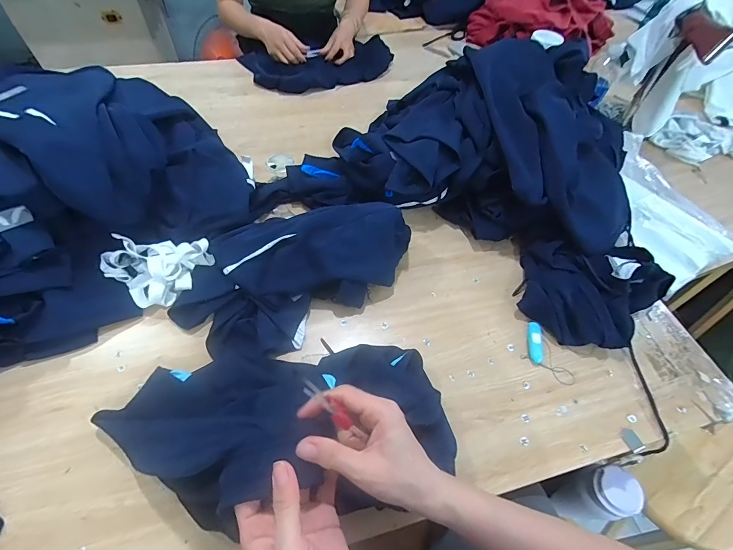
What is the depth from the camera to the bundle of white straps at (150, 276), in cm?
58.0
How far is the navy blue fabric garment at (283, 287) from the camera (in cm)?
58.3
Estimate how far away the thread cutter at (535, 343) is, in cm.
56.4
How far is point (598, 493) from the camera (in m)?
0.548
